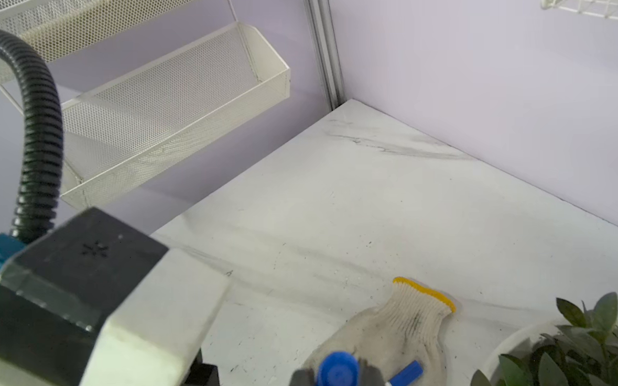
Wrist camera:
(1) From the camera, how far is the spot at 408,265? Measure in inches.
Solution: Approx. 17.6 in.
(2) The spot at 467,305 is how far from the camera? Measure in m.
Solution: Approx. 0.394 m.
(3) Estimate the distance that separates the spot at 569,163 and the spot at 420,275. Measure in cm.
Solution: Approx. 22.5 cm.
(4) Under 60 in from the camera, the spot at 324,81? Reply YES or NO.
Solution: YES.
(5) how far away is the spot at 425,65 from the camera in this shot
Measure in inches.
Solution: Approx. 20.8 in.
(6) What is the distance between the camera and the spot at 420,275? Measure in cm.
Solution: Approx. 43.4 cm.
